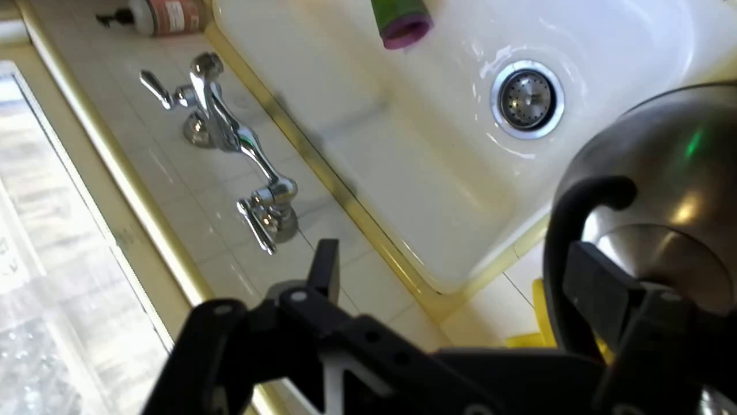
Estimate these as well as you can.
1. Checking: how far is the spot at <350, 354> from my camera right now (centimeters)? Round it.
It's about 9 cm away.
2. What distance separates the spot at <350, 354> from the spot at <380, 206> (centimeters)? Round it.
Looks like 62 cm.
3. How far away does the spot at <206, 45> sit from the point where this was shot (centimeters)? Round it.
86 cm from the camera.
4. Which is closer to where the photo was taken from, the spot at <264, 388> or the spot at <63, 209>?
Closer: the spot at <264, 388>
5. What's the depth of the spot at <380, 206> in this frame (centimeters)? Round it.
It's about 71 cm away.
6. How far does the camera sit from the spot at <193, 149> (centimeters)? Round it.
70 cm, roughly.
